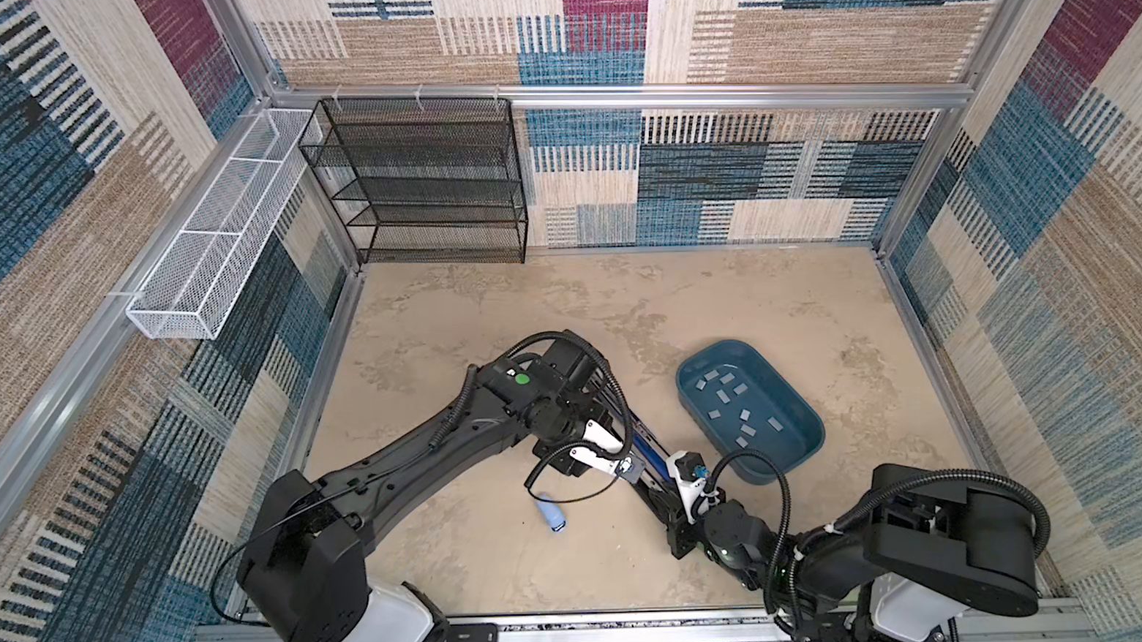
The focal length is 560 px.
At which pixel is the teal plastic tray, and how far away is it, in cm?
(743, 401), 99.3 cm
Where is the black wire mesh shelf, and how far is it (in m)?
(413, 180), 1.123 m
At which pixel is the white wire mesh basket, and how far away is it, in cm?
(183, 295), 71.2 cm
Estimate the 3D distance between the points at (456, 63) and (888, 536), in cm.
90.0
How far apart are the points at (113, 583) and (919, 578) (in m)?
0.86
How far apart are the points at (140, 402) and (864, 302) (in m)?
1.21
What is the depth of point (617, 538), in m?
0.85
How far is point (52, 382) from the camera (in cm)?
56.6
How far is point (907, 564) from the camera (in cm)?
47.0
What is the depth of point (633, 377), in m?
1.03
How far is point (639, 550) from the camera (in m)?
0.84
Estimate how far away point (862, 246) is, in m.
1.26
